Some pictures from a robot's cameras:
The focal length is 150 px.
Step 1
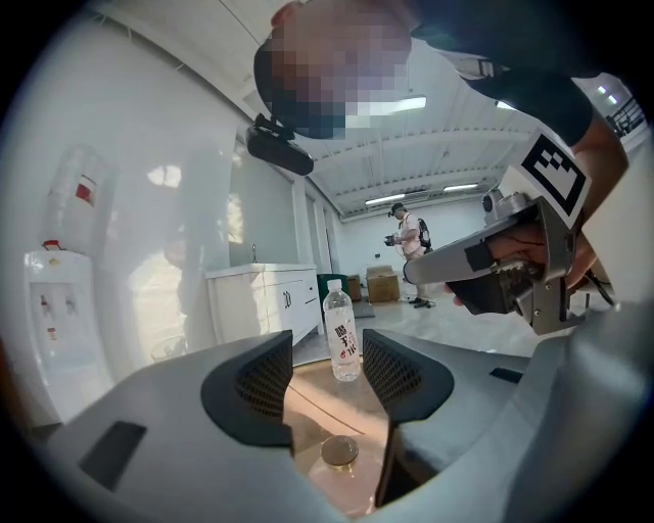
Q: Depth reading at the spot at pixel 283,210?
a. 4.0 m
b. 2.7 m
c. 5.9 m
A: b
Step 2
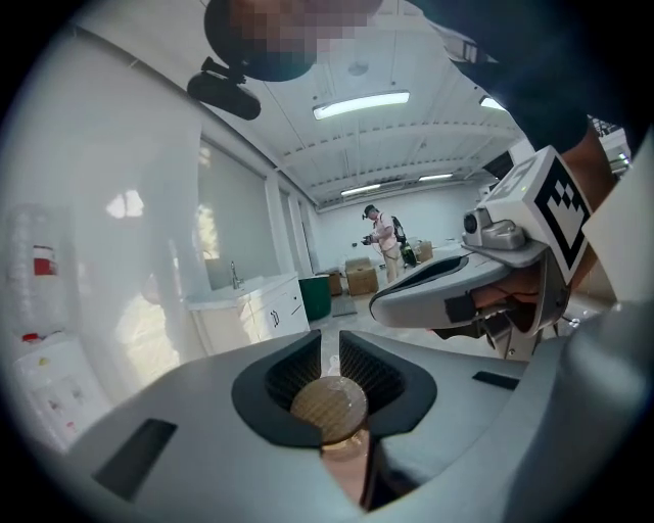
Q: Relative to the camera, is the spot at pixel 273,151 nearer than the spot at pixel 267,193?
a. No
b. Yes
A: b
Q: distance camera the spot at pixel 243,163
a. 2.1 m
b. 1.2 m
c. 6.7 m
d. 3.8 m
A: a
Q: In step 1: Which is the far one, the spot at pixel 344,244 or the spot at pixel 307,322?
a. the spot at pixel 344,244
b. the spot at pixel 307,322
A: a
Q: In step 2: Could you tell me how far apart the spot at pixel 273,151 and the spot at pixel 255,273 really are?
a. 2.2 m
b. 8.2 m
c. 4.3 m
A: a
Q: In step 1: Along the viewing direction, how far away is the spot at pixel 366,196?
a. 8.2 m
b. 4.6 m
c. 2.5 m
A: b
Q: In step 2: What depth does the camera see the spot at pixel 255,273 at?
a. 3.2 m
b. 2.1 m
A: b
